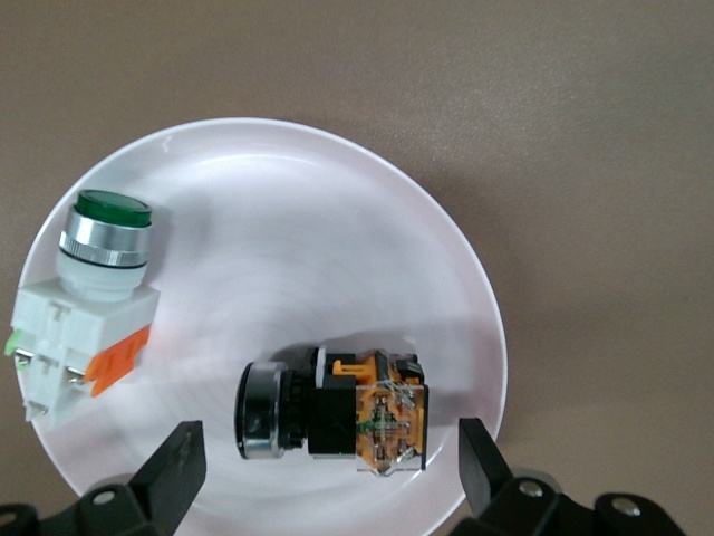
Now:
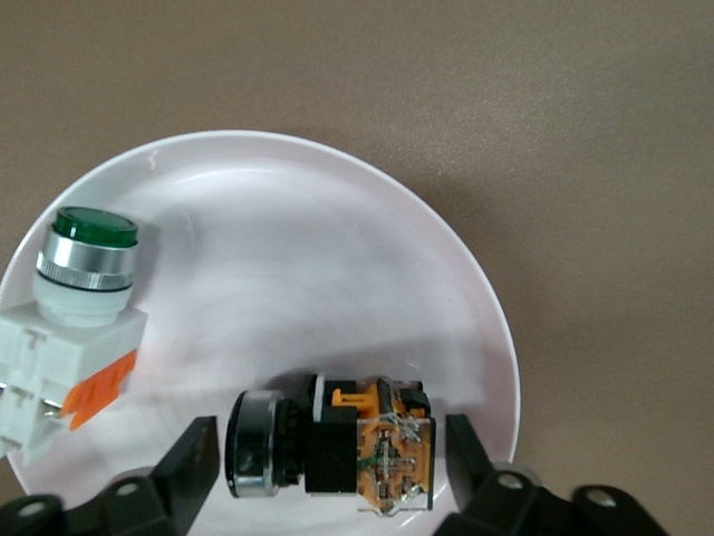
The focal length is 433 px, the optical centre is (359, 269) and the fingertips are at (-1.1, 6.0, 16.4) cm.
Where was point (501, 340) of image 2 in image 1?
[491, 317]
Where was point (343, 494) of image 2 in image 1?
[343, 455]
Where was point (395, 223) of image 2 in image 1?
[392, 206]
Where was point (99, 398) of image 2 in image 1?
[117, 368]
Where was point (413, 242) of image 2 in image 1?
[409, 224]
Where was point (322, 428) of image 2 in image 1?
[323, 394]
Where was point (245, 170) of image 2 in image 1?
[252, 156]
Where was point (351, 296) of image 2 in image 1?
[352, 275]
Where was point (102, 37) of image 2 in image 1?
[115, 30]
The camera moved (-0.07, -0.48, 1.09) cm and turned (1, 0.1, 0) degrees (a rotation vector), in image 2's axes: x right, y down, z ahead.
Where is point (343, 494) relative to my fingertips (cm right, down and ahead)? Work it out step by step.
Same point in image 1: (343, 455)
Lens distortion: small
With the camera's turn undone = (343, 455) rotated by (-1, -0.1, 0) degrees = (342, 464)
Parallax in y = 464 - 494 = -30 px
Pixels from centre = 464 - 269 = 195 px
Depth = (focal length · move down - pixels from centre · move ahead) / parallax = (433 · (-0.48) - 195 · 1.09) / (-30) = (-207.84 - 212.55) / (-30) = -420.39 / (-30) = 14.0 cm
Right of the camera = (x - centre x) · depth / focal length = (343 - 359) · 14.0 / 433 = -0.5 cm
Down from the camera = (y - centre y) · depth / focal length = (494 - 269) · 14.0 / 433 = 7.3 cm
From the fingertips = (right, down, depth) - fingertips = (-0.5, 7.3, 14.0) - (-1.1, 6.0, 16.4) = (0.6, 1.3, -2.4) cm
Between the fingers? maybe
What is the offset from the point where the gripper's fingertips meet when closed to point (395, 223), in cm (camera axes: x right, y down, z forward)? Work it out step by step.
Same point in image 1: (392, 206)
Lens distortion: small
With the camera's turn undone = (392, 206) rotated by (-1, -0.1, 0) degrees = (391, 214)
Parallax in y = 214 - 223 = -9 px, too small to triangulate
Depth ≈ 14.7 cm
Right of the camera = (x - centre x) · depth / focal length = (395 - 359) · 14.7 / 433 = 1.2 cm
Down from the camera = (y - centre y) · depth / focal length = (223 - 269) · 14.7 / 433 = -1.6 cm
From the fingertips = (right, down, depth) - fingertips = (1.2, -1.6, 14.7) - (-1.1, 6.0, 16.4) = (2.3, -7.6, -1.7) cm
Between the fingers? no
